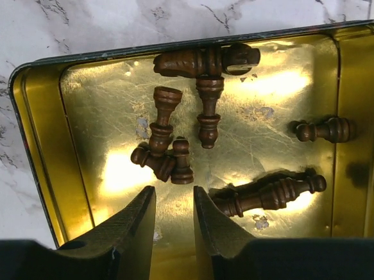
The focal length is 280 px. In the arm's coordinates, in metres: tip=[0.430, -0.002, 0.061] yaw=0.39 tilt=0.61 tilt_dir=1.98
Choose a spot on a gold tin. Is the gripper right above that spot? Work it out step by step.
Gold tin: at (35, 160)
Going straight down, the gripper lands at: (176, 176)
Offset right in the picture ≈ -0.066 m
Offset up in the picture ≈ 0.020 m
Picture right, in the arm's axes = (cos(yaw), sin(yaw)) = (cos(0.39), sin(0.39)) = (0.925, 0.380)
Picture up, in the arm's axes = (-sin(yaw), cos(yaw)) = (-0.380, 0.925)
Move = offset right × picture right + offset up × picture up = -0.066 × (0.925, 0.380) + 0.020 × (-0.380, 0.925) = (-0.069, -0.007) m
Goal = tip + move = (0.430, -0.002) + (-0.069, -0.007) = (0.361, -0.009) m
Distance to move = √((-0.069)² + (-0.007)²) = 0.069 m
Lined up (within 0.02 m)? 0.069 ≥ 0.02, so no
